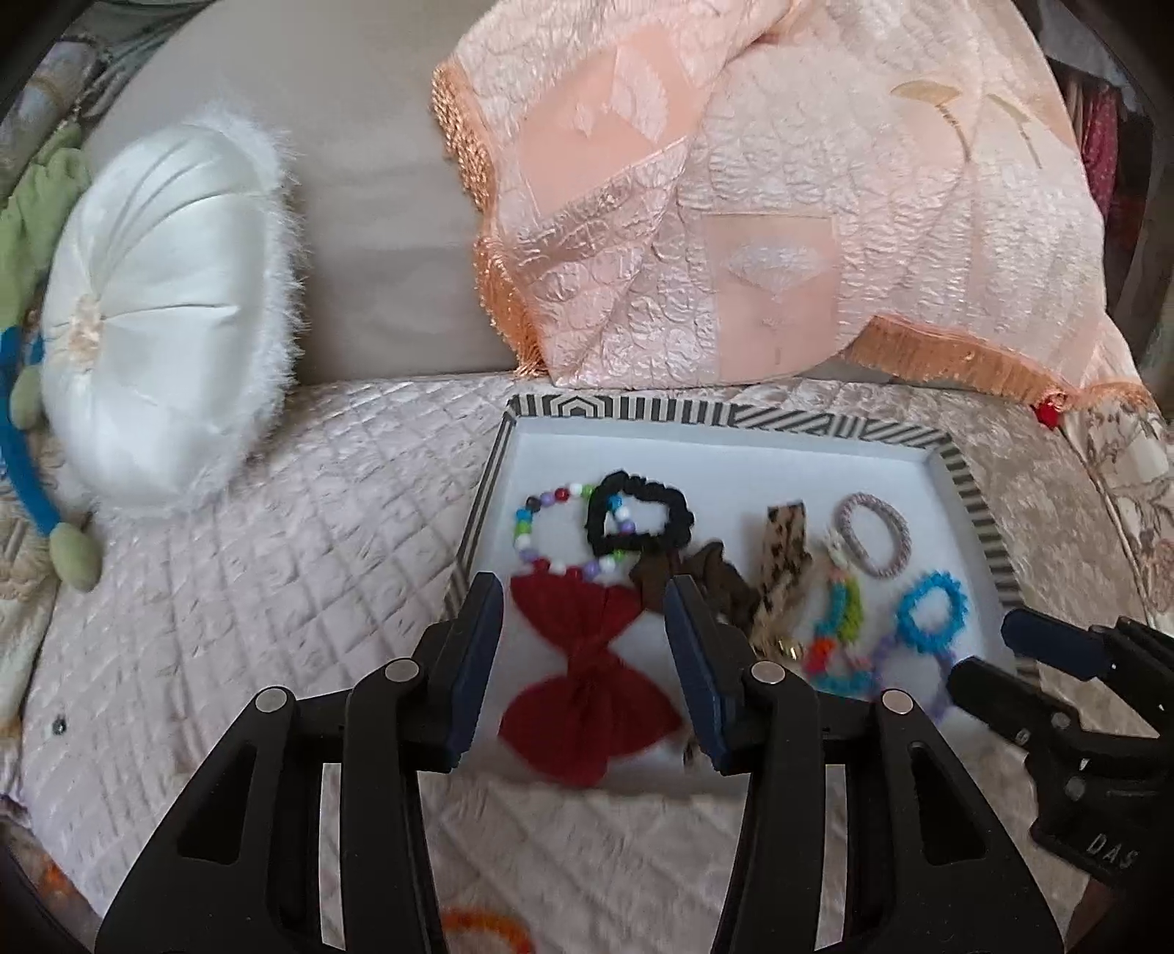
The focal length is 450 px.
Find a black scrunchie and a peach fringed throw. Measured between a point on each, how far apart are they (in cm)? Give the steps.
Black scrunchie: at (679, 525), depth ≈ 24.7 cm
Peach fringed throw: at (706, 190), depth ≈ 27.0 cm
Gap across the image ≈ 23.8 cm
Depth gap = 27.0 - 24.7 = 2.3 cm
Distance = sqrt(gap across the image^2 + depth gap^2) = sqrt(23.8^2 + 2.3^2) = 23.9 cm
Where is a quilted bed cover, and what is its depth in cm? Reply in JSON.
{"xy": [315, 574], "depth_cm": 25.3}
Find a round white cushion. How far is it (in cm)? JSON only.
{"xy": [218, 289], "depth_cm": 22.0}
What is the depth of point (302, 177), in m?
0.27
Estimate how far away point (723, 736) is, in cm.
6.7
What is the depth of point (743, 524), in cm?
26.0
